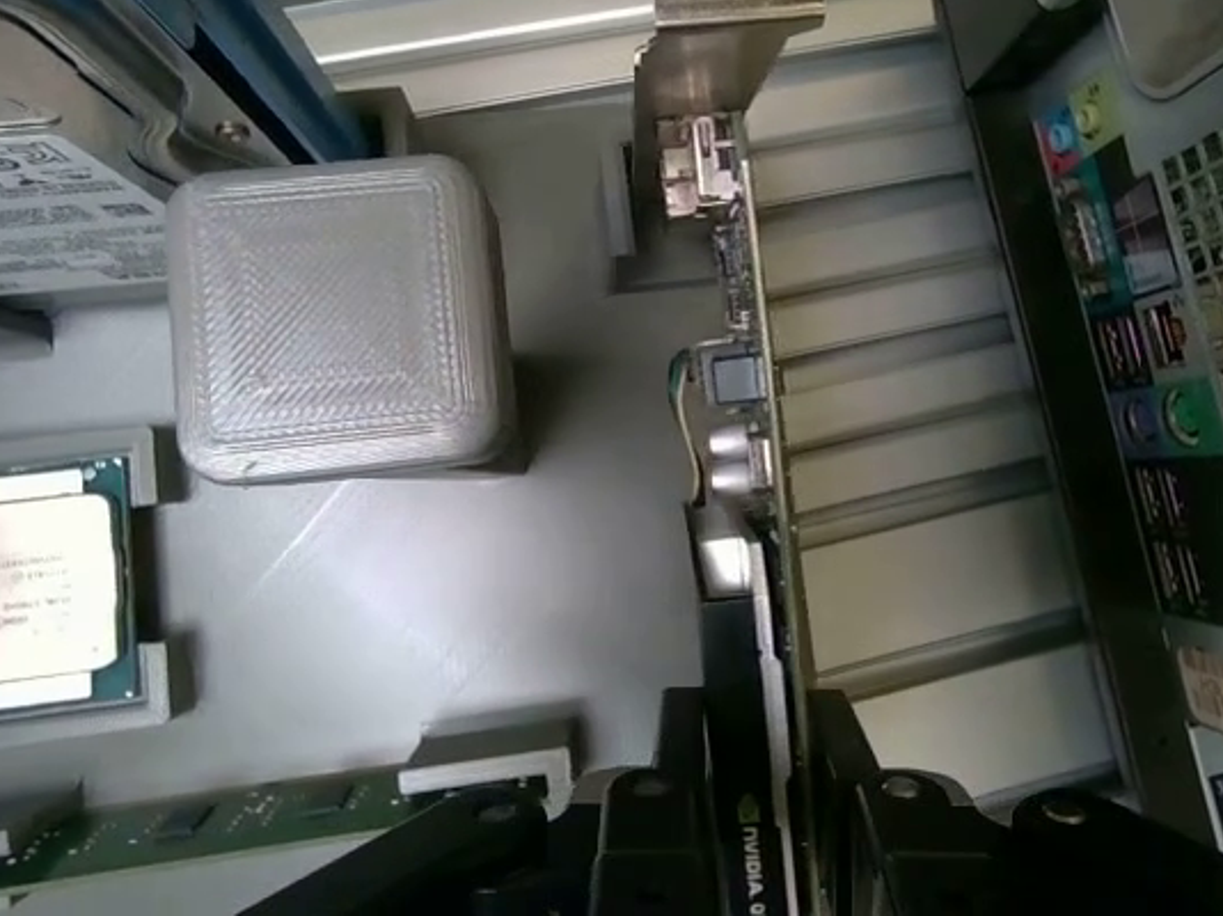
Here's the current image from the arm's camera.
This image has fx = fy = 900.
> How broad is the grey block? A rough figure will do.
29 mm.
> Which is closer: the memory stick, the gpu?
The gpu.
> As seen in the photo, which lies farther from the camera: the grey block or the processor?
The processor.
